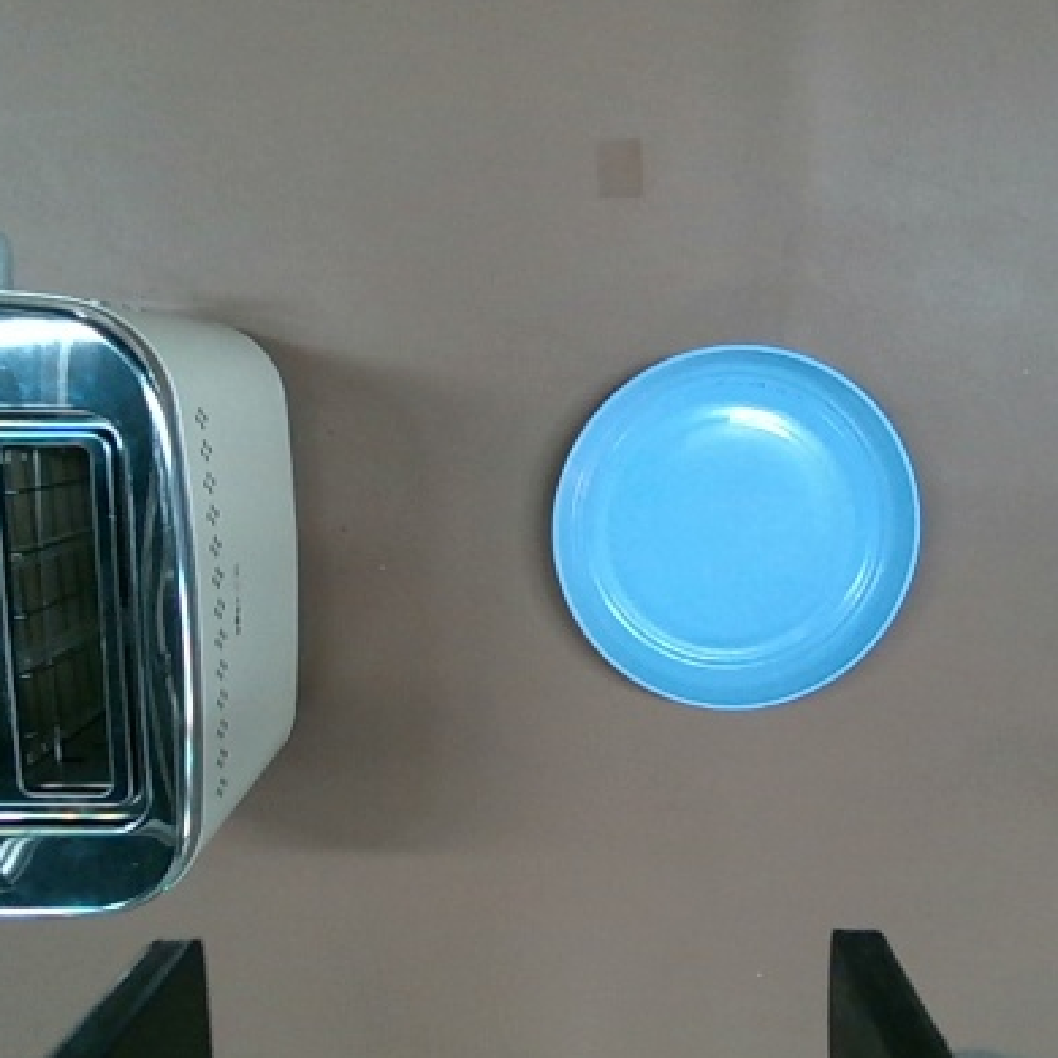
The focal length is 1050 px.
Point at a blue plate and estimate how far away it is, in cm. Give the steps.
Location: (736, 511)
Opposite edges: (554, 527), (918, 527)
Span in pixels = 918 − 554 = 364 px
Physical span ≈ 19.7 cm
Distance from the camera = focal length × physical span / span in pixels = 1050 × 19.7 / 364 = 56.8 cm
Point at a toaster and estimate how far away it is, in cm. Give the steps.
Location: (104, 440)
Opposite edges: (26, 293), (57, 911)
Span in pixels = √((57 − 26)² + (911 − 293)²) = 619 px
Physical span ≈ 24.7 cm
Distance from the camera = focal length × physical span / span in pixels = 1050 × 24.7 / 619 = 41.9 cm
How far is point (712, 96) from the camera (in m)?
0.550
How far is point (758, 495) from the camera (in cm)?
57.9
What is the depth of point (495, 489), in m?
0.583
